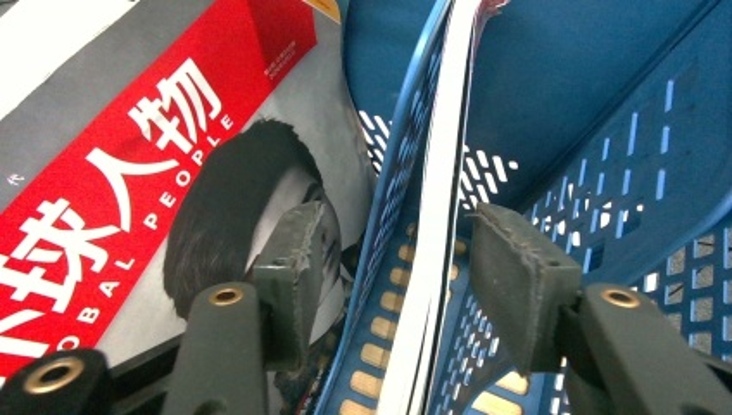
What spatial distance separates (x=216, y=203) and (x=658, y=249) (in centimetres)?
15.8

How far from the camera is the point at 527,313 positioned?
72mm

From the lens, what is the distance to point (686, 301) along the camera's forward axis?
19.9 cm

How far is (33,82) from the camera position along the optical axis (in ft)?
0.315

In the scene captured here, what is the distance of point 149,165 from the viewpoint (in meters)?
0.130

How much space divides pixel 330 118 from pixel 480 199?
14.3 cm

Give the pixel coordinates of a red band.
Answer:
(130,147)

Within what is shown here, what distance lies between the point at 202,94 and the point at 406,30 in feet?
0.333

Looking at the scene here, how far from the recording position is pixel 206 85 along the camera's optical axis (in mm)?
137

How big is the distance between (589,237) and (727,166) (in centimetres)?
6.1

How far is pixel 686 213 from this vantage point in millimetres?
100

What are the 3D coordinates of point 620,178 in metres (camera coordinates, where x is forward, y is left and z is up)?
(0.142, -0.097, 0.011)

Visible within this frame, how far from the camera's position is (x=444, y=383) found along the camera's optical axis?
0.967 feet

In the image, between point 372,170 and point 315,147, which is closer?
point 315,147

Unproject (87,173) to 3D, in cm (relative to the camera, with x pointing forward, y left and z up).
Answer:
(11.3, 8.4, 1.0)

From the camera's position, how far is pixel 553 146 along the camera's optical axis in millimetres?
211

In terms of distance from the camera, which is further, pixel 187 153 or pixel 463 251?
pixel 463 251
